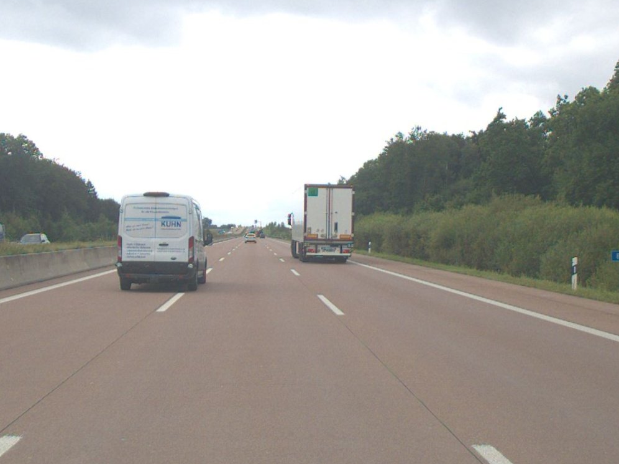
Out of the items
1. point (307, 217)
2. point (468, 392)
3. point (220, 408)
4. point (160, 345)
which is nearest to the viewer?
point (220, 408)

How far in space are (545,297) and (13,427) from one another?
61.4 ft

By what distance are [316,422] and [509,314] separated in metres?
11.8

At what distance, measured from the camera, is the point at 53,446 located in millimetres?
7089

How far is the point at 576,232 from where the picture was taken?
1673 inches

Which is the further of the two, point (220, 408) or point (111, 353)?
point (111, 353)

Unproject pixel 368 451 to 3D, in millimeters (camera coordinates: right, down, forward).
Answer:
(421, 1487, 7132)

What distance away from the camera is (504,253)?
50.1 m

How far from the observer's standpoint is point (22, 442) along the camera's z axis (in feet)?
23.7

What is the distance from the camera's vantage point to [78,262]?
37.0 meters

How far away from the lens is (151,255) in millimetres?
23229

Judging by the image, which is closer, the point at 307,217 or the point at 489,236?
the point at 307,217

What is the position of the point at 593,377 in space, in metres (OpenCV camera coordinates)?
(3.09, 1.51, 11.02)

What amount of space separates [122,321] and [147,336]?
8.63 ft

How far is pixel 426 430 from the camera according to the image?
7.96 metres

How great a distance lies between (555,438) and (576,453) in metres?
0.55

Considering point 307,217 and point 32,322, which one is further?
point 307,217

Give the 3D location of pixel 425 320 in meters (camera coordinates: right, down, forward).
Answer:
(2.05, 1.50, 17.85)

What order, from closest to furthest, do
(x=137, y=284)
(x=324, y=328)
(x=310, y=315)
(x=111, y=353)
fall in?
(x=111, y=353) → (x=324, y=328) → (x=310, y=315) → (x=137, y=284)

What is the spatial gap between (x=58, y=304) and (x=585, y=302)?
38.9 feet

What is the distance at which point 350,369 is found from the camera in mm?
11361

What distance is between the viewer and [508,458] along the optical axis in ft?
22.9

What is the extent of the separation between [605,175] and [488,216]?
936 inches
